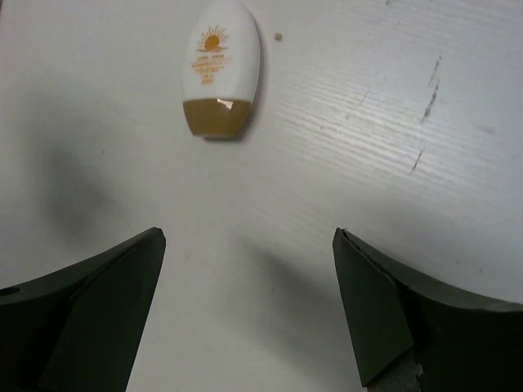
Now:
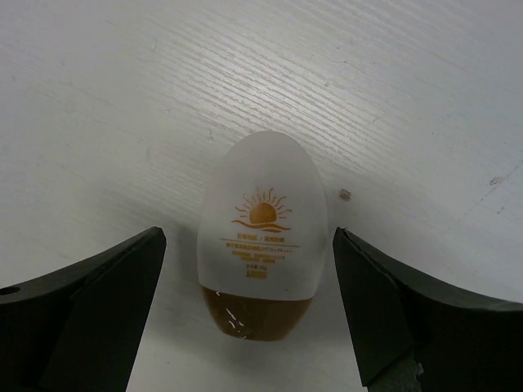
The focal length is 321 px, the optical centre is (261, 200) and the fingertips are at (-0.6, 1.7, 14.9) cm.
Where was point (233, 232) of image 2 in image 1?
[195, 58]
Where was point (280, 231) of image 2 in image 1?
[221, 50]
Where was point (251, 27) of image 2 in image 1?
out of view
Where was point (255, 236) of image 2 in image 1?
[207, 56]
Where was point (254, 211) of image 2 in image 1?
[207, 42]
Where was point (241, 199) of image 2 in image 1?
[200, 36]
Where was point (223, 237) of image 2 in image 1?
[190, 62]
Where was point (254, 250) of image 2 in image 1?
[206, 65]
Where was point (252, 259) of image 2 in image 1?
[205, 71]
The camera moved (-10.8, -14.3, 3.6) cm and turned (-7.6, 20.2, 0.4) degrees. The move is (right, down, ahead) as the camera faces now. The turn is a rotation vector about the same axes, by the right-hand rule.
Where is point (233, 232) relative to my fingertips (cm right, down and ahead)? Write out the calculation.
In image 1: (195, 58)
Lens distortion: small
Corrected for the turn = (195, 58) rotated by (7.6, -20.2, -0.4) degrees = (48, -25)
Parallax in y = -25 - 232 = -257 px
Pixels from centre = -25 - 200 = -225 px
Depth = (focal length * move down - pixels from centre * move ahead) / parallax = (321 * (-14.3) - (-225) * 3.6) / (-257) = (-4590.3 - (-810)) / (-257) = -3780.3 / (-257) = 14.7 cm
Right of the camera = (x - centre x) * depth / focal length = (233 - 261) * 14.7 / 321 = -1.3 cm
Down from the camera = (y - centre y) * depth / focal length = (232 - 200) * 14.7 / 321 = 1.5 cm
From the fingertips = (right, down, depth) - fingertips = (-1.3, 1.5, 14.7) - (-0.6, 1.7, 14.9) = (-0.7, -0.2, -0.2) cm
If I closed now, would that point be between the fingertips? yes
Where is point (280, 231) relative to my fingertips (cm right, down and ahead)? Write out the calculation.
In image 1: (221, 50)
Lens distortion: small
Corrected for the turn = (221, 50) rotated by (7.6, -20.2, -0.4) degrees = (85, -28)
Parallax in y = -28 - 231 = -259 px
Pixels from centre = -28 - 200 = -228 px
Depth = (focal length * move down - pixels from centre * move ahead) / parallax = (321 * (-14.3) - (-228) * 3.6) / (-259) = (-4590.3 - (-820.8)) / (-259) = -3769.5 / (-259) = 14.6 cm
Right of the camera = (x - centre x) * depth / focal length = (280 - 261) * 14.6 / 321 = 0.9 cm
Down from the camera = (y - centre y) * depth / focal length = (231 - 200) * 14.6 / 321 = 1.4 cm
From the fingertips = (right, down, depth) - fingertips = (0.9, 1.4, 14.6) - (-0.6, 1.7, 14.9) = (1.5, -0.3, -0.3) cm
If I closed now, would that point be between the fingertips? yes
